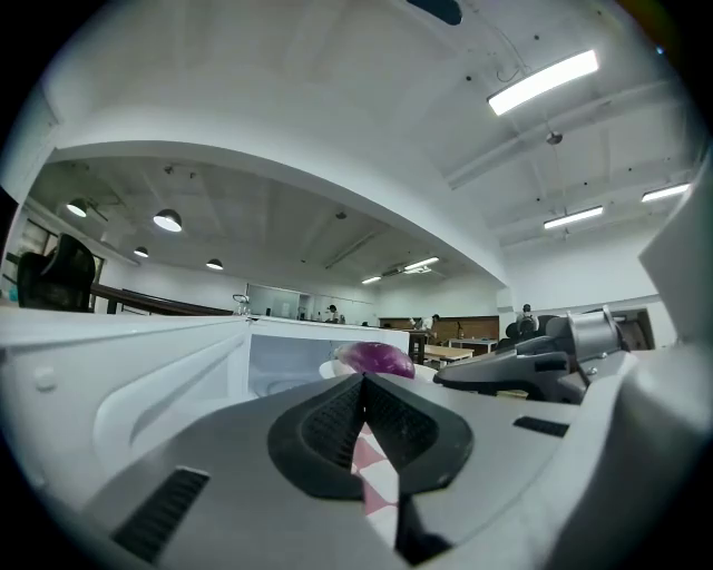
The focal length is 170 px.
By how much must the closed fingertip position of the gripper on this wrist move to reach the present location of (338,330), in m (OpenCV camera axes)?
(-0.059, 0.052, 0.294)

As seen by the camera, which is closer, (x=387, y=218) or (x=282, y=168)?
(x=282, y=168)

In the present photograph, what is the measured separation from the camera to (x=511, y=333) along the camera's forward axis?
1118 millimetres

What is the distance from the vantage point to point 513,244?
132.15 inches

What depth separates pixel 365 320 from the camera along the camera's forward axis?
17.252ft

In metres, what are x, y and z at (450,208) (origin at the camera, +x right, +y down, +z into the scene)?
(1.450, -1.248, 2.331)

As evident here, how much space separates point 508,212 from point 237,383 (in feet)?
14.882

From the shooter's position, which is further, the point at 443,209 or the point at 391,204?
the point at 443,209

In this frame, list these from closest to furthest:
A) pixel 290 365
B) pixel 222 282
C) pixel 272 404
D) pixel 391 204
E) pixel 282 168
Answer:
pixel 272 404, pixel 290 365, pixel 282 168, pixel 391 204, pixel 222 282

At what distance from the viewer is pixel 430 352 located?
172.5cm

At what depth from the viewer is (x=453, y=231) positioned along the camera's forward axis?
225.1cm

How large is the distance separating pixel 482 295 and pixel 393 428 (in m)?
5.130

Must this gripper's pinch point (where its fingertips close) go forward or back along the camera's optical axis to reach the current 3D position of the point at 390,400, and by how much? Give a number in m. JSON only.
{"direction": "back", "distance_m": 0.032}

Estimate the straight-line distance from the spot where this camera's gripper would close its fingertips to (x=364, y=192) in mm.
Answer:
1667

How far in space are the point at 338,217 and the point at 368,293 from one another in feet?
10.119

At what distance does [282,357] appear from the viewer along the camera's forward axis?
1.795ft

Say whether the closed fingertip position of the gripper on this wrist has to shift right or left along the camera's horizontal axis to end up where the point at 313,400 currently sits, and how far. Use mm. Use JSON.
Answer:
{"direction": "left", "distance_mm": 29}

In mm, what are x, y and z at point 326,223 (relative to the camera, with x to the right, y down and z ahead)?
(-684, -1373, 3427)

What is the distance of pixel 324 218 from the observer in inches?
129.47

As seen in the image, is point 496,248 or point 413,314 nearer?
point 496,248

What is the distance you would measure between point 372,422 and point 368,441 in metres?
0.326

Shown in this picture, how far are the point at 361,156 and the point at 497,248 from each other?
147.43 inches

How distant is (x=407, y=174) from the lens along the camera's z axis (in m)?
1.900

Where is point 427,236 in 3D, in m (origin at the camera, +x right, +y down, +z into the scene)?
(0.859, -0.641, 1.986)

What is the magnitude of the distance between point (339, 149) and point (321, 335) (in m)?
1.822

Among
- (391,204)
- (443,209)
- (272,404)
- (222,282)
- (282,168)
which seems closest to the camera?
(272,404)

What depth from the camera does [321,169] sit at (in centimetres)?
126.8
